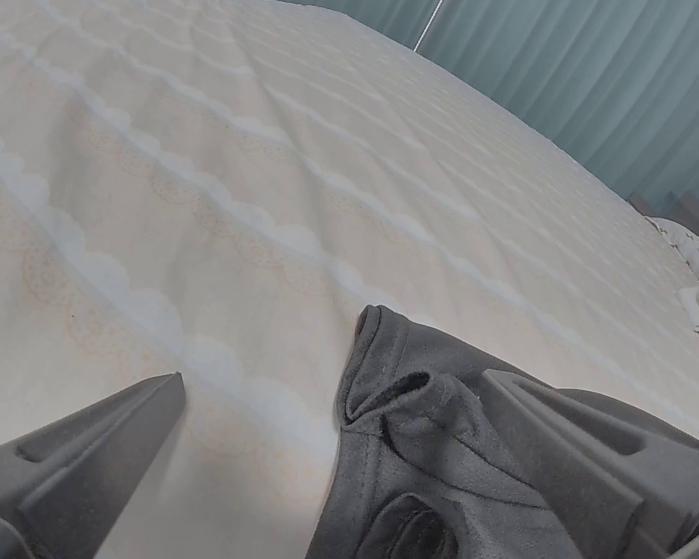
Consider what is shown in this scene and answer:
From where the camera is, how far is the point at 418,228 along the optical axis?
0.23 m

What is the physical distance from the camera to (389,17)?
45.65 inches

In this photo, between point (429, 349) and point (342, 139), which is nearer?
point (429, 349)

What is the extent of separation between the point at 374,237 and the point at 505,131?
2.090ft

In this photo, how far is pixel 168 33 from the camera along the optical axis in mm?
270

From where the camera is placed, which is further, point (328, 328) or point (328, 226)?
point (328, 226)

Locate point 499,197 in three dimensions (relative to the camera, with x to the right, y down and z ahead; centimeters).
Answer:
(17.6, -9.0, 35.3)

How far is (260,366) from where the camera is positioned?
0.12 meters

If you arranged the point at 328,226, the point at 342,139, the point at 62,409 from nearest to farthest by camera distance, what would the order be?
the point at 62,409 → the point at 328,226 → the point at 342,139

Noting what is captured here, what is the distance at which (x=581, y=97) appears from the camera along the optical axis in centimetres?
113.7

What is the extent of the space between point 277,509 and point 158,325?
7.7cm

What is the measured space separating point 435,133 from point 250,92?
0.25 meters

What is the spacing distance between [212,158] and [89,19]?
0.29 metres

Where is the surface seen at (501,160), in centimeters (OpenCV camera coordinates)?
(24.1, -17.8, 46.1)

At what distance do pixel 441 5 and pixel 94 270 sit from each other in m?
1.58

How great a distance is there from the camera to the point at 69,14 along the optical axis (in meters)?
0.21

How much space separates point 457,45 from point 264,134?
1416mm

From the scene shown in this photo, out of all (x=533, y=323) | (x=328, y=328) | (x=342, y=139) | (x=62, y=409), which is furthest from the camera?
(x=342, y=139)

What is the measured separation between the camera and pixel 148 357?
10.5 centimetres

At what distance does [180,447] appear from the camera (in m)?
0.09

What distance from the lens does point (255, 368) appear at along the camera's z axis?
12.2 centimetres

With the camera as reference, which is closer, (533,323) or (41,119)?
(41,119)

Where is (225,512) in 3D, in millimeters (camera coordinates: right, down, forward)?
(-37, 74, 89)
